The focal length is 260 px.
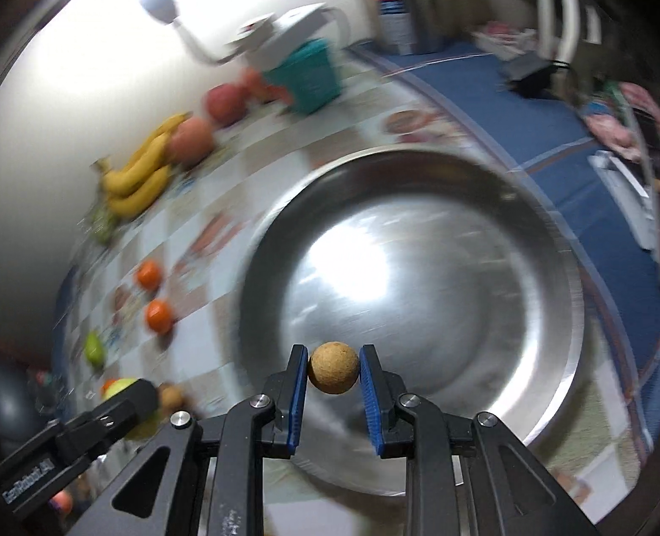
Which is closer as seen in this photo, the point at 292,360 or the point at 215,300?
the point at 292,360

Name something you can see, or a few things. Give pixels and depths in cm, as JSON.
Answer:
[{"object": "steel bowl", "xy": [543, 265], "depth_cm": 12.8}, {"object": "small round brown fruit", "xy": [333, 367], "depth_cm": 10.8}]

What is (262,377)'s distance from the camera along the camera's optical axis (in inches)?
6.20

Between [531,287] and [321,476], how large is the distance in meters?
0.178

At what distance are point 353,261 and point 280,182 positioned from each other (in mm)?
118

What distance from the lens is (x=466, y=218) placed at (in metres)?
0.173

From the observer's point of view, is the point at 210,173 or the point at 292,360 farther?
the point at 210,173

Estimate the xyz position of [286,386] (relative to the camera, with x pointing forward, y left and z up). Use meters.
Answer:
(0.084, 0.015, -0.041)

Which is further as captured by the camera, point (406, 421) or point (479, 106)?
point (479, 106)

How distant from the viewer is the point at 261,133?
0.303m

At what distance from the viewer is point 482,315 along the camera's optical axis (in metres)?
0.147

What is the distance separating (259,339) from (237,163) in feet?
0.737

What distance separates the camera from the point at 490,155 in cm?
18.7

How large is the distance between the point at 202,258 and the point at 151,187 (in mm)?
206

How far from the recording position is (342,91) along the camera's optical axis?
0.290 meters

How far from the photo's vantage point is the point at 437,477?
0.042 meters

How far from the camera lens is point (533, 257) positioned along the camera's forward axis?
13.6 centimetres

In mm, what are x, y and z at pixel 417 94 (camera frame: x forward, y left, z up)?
(245, -102, 208)
